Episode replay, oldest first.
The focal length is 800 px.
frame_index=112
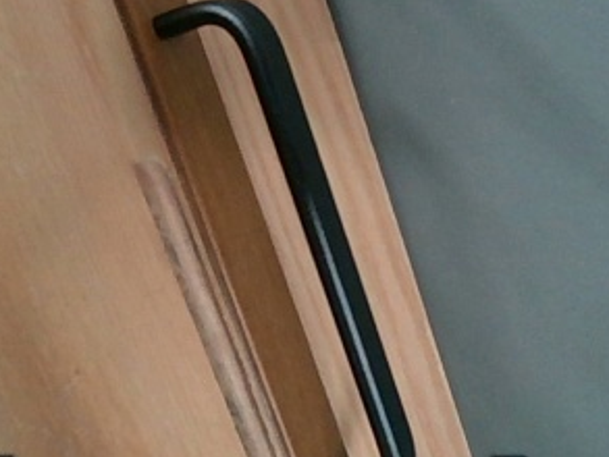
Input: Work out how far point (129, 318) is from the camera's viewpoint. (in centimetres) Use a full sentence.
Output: From the viewpoint of this photo, point (129, 318) is 19.2 centimeters away.
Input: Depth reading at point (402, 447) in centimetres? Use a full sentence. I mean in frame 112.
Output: From the lens, point (402, 447) is about 25.2 centimeters away.
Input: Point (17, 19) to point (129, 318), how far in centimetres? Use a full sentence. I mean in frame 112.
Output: Between point (17, 19) and point (129, 318), the distance is 7.4 centimeters.
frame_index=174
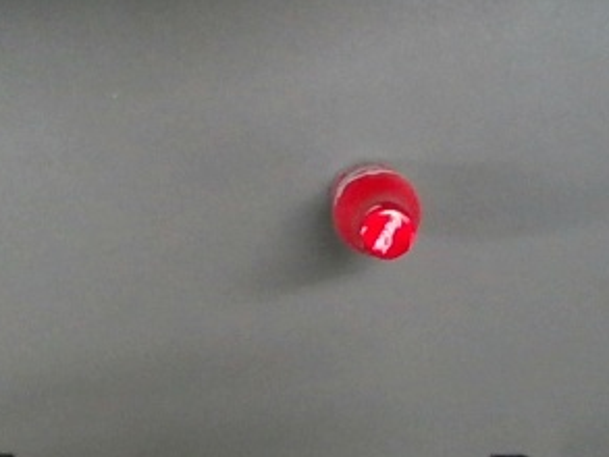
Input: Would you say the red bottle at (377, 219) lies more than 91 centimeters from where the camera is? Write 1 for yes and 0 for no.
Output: 0
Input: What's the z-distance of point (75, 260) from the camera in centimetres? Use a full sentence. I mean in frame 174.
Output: The camera's distance to point (75, 260) comes out to 59.6 centimeters.
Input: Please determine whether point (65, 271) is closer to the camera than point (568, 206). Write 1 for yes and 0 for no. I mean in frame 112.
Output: 1
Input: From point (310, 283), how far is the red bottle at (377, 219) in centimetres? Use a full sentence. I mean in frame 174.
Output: Measured in 3D, the distance from point (310, 283) to the red bottle at (377, 219) is 14.4 centimeters.
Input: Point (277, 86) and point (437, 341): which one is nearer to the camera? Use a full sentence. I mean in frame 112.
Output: Checking point (277, 86) against point (437, 341), the one with less depth is point (277, 86).
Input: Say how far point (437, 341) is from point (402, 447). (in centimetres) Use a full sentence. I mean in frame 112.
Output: The distance of point (437, 341) from point (402, 447) is about 14.4 centimeters.
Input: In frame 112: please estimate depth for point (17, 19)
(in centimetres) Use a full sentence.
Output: Relative to the camera, point (17, 19) sits at a depth of 17.7 centimeters.
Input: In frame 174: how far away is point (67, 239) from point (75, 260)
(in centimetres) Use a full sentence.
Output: The segment joining point (75, 260) and point (67, 239) has a length of 1.7 centimeters.
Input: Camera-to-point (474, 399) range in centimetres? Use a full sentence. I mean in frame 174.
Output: Point (474, 399) appears at a camera distance of 61.3 centimeters.
